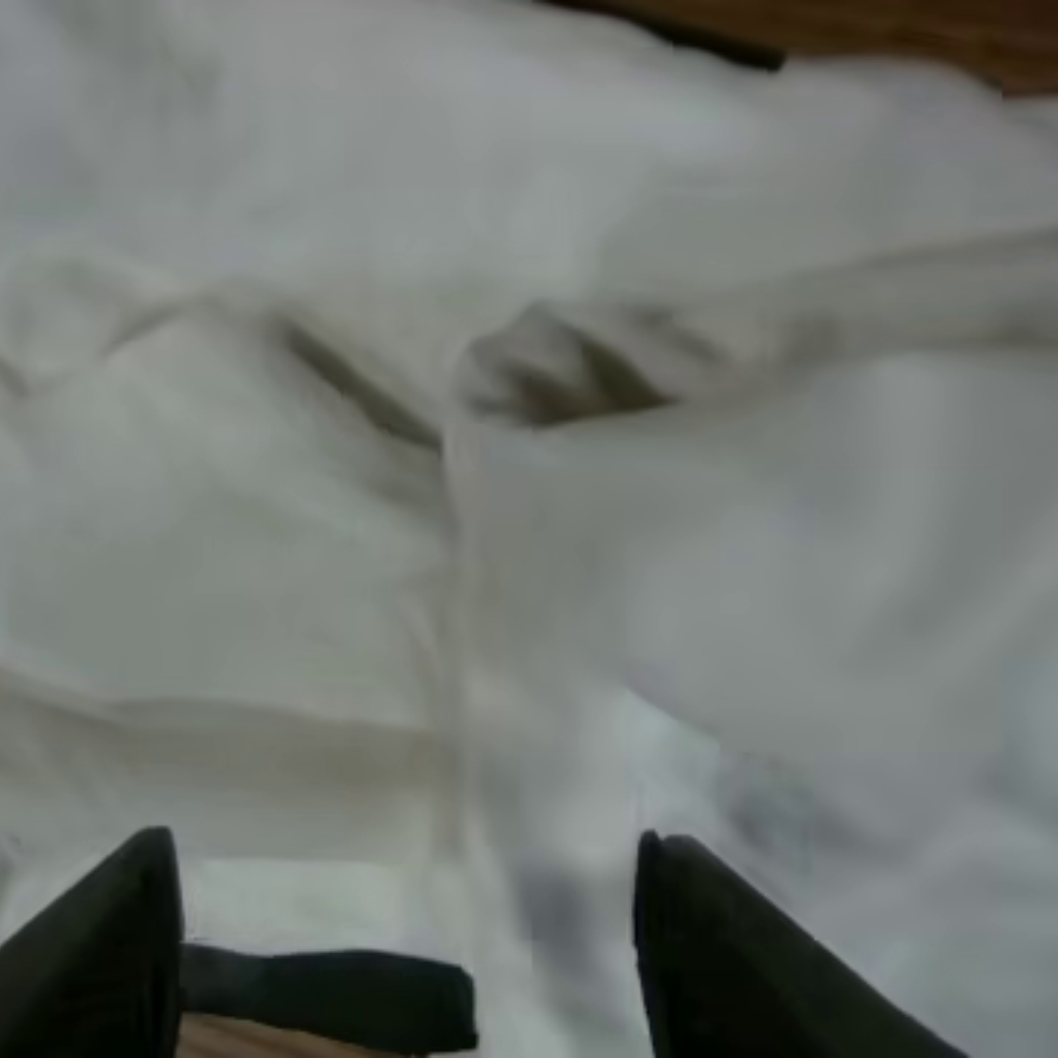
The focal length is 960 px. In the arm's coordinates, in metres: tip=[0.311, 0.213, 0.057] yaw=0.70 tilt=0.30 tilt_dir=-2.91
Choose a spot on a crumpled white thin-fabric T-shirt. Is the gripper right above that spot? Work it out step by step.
Crumpled white thin-fabric T-shirt: at (383, 530)
Going straight down, the gripper lands at: (535, 636)
Error right in the image ≈ -0.025 m
Error up in the image ≈ 0.015 m
Image right, in the arm's axes = (cos(yaw), sin(yaw)) = (cos(0.70), sin(0.70)) = (0.765, 0.644)
Image up, in the arm's axes = (-sin(yaw), cos(yaw)) = (-0.644, 0.765)
Move = error right × image right + error up × image up = -0.025 × (0.765, 0.644) + 0.015 × (-0.644, 0.765) = (-0.029, -0.005) m
Target = tip + move = (0.311, 0.213) + (-0.029, -0.005) = (0.282, 0.208) m
Length of the move = √((-0.029)² + (-0.005)²) = 0.029 m
Lined up (within 0.02 m)? 0.029 ≥ 0.02, so no
